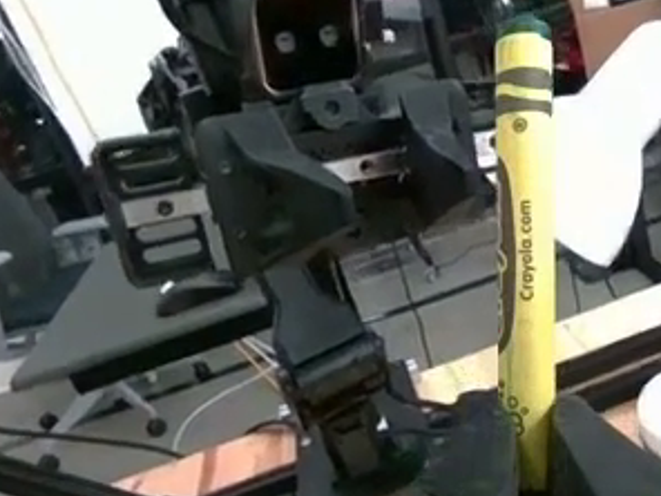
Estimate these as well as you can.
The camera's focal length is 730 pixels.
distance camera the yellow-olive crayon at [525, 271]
about 10.0 cm

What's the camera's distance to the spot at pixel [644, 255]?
about 250.5 cm

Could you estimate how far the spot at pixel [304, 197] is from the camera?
about 25.0 cm

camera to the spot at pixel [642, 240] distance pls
about 252.9 cm

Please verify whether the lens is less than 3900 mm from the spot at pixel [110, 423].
yes

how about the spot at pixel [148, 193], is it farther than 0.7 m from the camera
no

